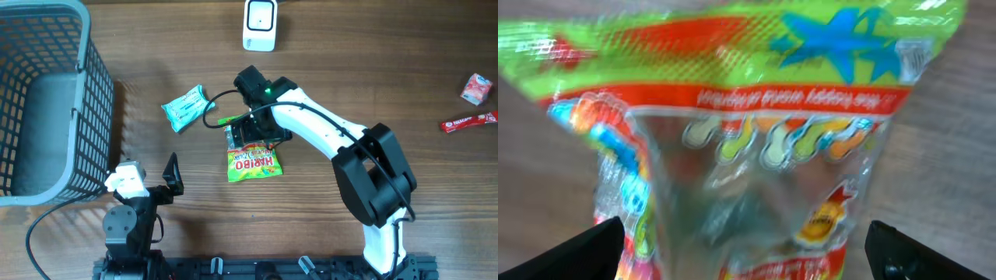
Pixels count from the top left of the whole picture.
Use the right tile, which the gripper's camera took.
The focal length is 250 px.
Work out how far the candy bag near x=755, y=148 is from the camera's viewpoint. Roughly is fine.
10 centimeters
